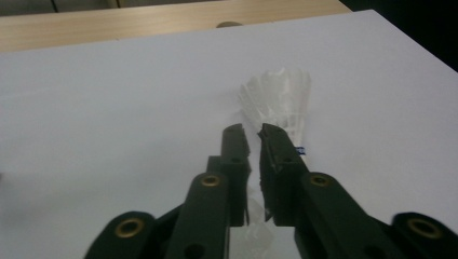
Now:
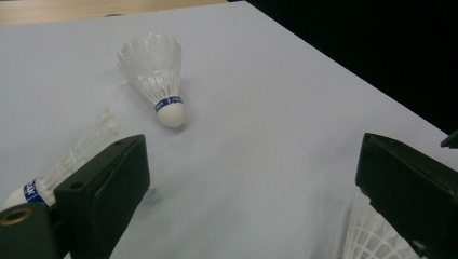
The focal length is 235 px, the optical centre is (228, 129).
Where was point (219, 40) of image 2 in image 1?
[342, 62]
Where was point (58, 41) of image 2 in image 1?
[179, 55]
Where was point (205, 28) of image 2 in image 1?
[326, 45]
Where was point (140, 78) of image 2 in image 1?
[263, 117]
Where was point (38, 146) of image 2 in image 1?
[155, 177]
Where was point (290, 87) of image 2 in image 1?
[433, 139]
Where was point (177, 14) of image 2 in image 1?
[295, 26]
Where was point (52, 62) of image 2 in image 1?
[172, 78]
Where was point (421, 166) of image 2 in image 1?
on the gripper
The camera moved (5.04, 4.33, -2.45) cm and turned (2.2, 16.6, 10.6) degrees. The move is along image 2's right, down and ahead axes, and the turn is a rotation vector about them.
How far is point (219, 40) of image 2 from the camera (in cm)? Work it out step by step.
Same point in image 1: (342, 62)
Lens distortion: small
Corrected for the turn = (342, 62) rotated by (-2.2, -16.6, -10.6) degrees = (254, 65)
Shift in x = 254 − 219 = 35 px
Pixels from centre = 254 − 228 = 26 px
Depth = (focal length × move right − pixels from centre × move ahead) / shift = (235 × 5.04 − 26 × (-2.45)) / 35 = (1184.4 − (-63.7)) / 35 = 1248.1 / 35 = 35.7 cm
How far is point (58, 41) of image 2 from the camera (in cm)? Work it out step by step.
Same point in image 1: (179, 55)
Lens distortion: small
Corrected for the turn = (179, 55) rotated by (-2.2, -16.6, -10.6) degrees = (88, 75)
Shift in y = 75 − 41 = 34 px
Pixels from centre = 75 − 129 = -54 px
Depth = (focal length × move down − pixels from centre × move ahead) / shift = (235 × 4.33 − (-54) × (-2.45)) / 34 = (1017.55 − 132.3) / 34 = 885.25 / 34 = 26.0 cm
